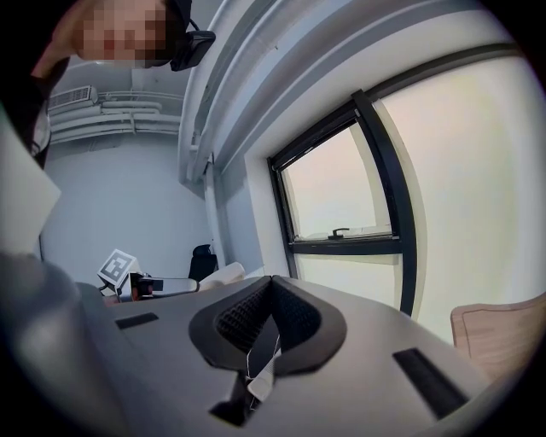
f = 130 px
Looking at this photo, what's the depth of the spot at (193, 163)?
1.534 m
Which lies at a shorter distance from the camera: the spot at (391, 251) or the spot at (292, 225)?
The spot at (391, 251)
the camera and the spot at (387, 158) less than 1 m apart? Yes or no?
Yes
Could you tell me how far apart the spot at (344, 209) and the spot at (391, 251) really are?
0.393 m
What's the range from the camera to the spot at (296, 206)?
1.148 m
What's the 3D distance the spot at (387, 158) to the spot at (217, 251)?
1.669 m
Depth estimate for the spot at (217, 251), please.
1.391 m
